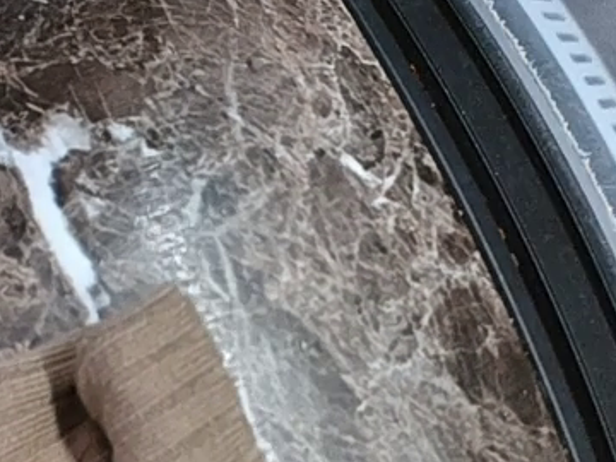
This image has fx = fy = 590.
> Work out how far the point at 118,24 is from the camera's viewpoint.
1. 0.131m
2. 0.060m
1
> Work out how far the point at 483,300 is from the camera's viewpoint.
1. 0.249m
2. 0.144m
2
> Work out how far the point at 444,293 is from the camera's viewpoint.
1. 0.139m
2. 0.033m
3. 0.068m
1
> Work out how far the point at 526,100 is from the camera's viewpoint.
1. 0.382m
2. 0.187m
2
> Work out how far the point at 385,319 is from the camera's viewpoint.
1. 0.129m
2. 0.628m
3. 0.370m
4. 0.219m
1
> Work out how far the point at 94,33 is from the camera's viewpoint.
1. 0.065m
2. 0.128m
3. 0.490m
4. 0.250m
2
